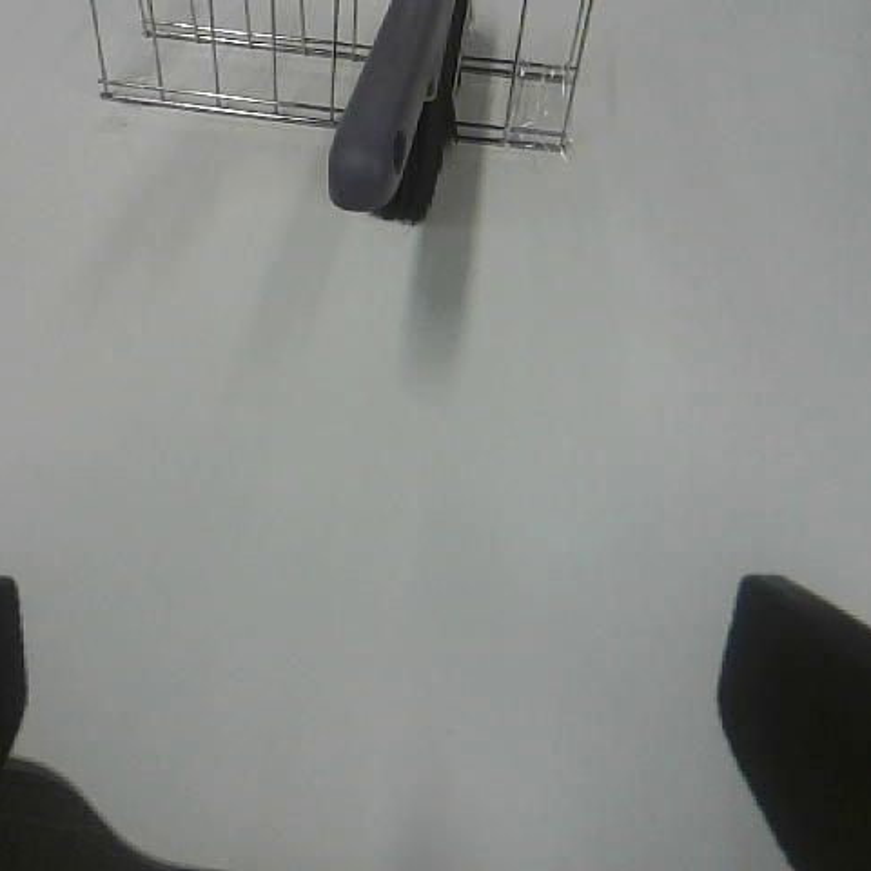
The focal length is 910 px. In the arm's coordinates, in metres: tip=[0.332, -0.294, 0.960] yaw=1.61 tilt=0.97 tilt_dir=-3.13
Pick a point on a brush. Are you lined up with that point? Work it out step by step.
Brush: at (391, 91)
Spot straight below the gripper: below the picture
Gap right in the picture ≈ 0.016 m
Gap up in the picture ≈ 0.267 m
Picture right, in the arm's axes = (cos(yaw), sin(yaw)) = (cos(1.61), sin(1.61)) = (-0.039, 0.999)
Picture up, in the arm's axes = (-sin(yaw), cos(yaw)) = (-0.999, -0.039)
Move = gap right × picture right + gap up × picture up = 0.016 × (-0.039, 0.999) + 0.267 × (-0.999, -0.039) = (-0.267, 0.006) m
New position = tip + move = (0.332, -0.294) + (-0.267, 0.006) = (0.065, -0.288) m
Length of the move = √((-0.267)² + 0.006²) = 0.267 m
Lined up (within 0.02 m)? 0.267 ≥ 0.02, so no
